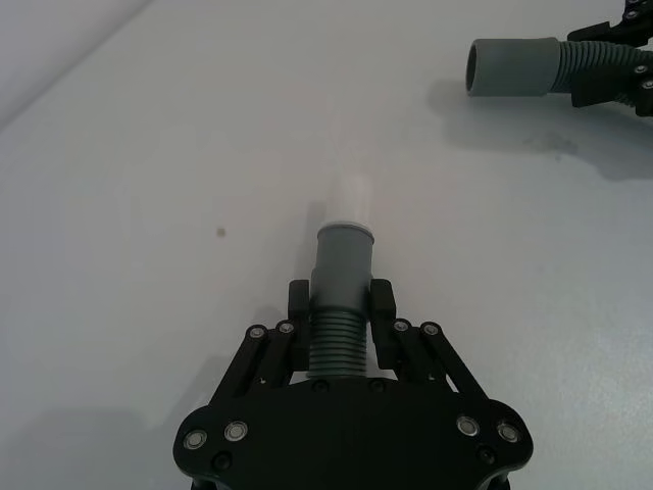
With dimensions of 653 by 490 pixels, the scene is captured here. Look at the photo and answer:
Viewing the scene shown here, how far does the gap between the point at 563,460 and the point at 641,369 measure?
51 mm

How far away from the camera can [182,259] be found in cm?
21.3

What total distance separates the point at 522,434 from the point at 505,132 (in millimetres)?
182

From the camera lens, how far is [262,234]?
0.216 metres

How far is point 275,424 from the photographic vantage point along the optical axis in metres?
0.099

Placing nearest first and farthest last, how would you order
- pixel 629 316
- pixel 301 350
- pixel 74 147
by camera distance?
pixel 301 350
pixel 629 316
pixel 74 147

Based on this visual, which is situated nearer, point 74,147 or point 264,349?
point 264,349

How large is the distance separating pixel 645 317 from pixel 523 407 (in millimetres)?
68

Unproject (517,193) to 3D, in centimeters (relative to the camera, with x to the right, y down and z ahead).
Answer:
(10.1, -2.8, 20.9)

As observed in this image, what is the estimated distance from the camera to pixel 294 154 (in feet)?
0.793

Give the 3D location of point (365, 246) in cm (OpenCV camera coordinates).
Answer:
(1.7, 0.0, 17.4)

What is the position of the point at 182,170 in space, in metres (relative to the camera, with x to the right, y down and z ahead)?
(-0.088, -0.046, 0.245)

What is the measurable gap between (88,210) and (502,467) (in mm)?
243

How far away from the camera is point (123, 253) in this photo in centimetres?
21.9

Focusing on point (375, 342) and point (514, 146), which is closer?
point (375, 342)

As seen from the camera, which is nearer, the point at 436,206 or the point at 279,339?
the point at 279,339

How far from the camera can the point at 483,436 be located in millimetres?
94

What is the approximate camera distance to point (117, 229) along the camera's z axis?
22.7cm

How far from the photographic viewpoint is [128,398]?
7.14 inches

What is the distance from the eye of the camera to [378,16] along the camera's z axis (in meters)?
0.299

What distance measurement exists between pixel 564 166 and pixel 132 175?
0.250m

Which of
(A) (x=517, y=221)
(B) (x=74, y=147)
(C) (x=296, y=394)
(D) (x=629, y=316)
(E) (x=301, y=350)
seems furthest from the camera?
(B) (x=74, y=147)

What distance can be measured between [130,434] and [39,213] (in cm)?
14.8
